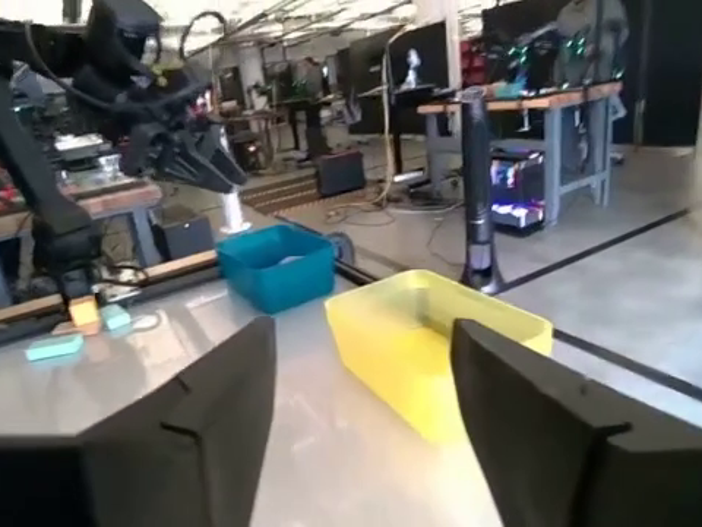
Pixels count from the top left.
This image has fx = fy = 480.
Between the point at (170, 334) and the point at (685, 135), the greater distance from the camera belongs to the point at (685, 135).
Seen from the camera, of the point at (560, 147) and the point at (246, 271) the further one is the point at (560, 147).
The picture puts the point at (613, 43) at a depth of 3.5 metres.
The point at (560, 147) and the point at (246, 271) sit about 3.4 metres from each other.
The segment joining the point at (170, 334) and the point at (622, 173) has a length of 4.8 metres.
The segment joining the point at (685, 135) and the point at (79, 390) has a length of 5.7 metres.
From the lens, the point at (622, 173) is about 4.5 metres away.
